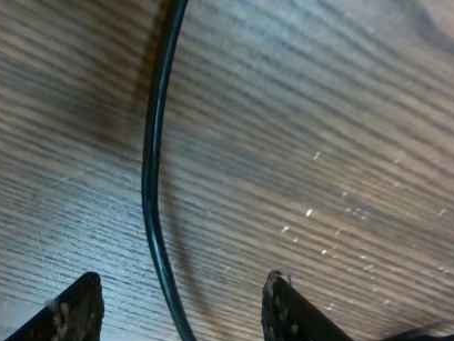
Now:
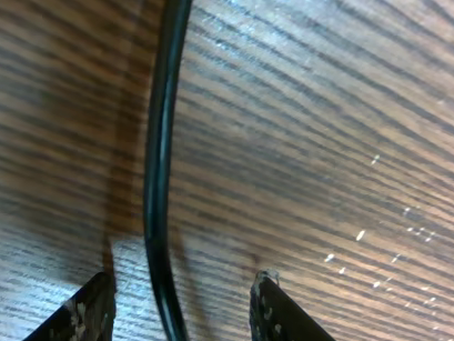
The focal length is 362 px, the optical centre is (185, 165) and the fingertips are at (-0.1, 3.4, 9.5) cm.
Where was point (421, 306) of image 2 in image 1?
[361, 271]
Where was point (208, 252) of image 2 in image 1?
[192, 221]
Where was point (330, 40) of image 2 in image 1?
[278, 69]
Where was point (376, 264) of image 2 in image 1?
[323, 236]
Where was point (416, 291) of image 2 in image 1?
[356, 259]
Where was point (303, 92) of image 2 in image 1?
[260, 105]
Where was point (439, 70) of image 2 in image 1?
[362, 91]
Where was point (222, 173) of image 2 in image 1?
[201, 163]
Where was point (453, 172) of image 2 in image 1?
[379, 166]
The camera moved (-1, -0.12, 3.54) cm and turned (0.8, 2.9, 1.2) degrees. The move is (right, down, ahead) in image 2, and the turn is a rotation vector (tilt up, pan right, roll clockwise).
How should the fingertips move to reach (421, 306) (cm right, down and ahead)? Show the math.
In image 1: (361, 271)
Lens distortion: small
Corrected for the turn = (361, 271) rotated by (-0.8, -2.9, -1.2) degrees = (342, 271)
Parallax in x = 342 - 421 = -79 px
Pixels from centre = 342 - 185 = 157 px
Depth = (focal length × move right - pixels from centre × move ahead) / parallax = (362 × (-1) - 157 × 3.54) / (-79) = (-362 - 555.78) / (-79) = -917.78 / (-79) = 11.6 cm
Right of the camera ≈ 7.7 cm
Down from the camera ≈ 4.6 cm
Offset = (right, down, depth) - fingertips = (7.7, 4.6, 11.6) - (-0.1, 3.4, 9.5) = (7.8, 1.2, 2.1) cm
Would the fingertips close on that exact spot? no
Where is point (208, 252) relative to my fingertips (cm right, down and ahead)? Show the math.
In image 1: (192, 221)
Lens distortion: small
Corrected for the turn = (192, 221) rotated by (-0.8, -2.9, -1.2) degrees = (175, 226)
Parallax in x = 175 - 208 = -33 px
Pixels from centre = 175 - 185 = -10 px
Depth = (focal length × move right - pixels from centre × move ahead) / parallax = (362 × (-1) - (-10) × 3.54) / (-33) = (-362 - (-35.4)) / (-33) = -326.6 / (-33) = 9.9 cm
Right of the camera = (x - centre x) × depth / focal length = (208 - 185) × 9.9 / 362 = 0.6 cm
Down from the camera = (y - centre y) × depth / focal length = (252 - 165) × 9.9 / 362 = 2.4 cm
Offset = (right, down, depth) - fingertips = (0.6, 2.4, 9.9) - (-0.1, 3.4, 9.5) = (0.7, -1.0, 0.4) cm
Would the fingertips close on that exact spot? maybe
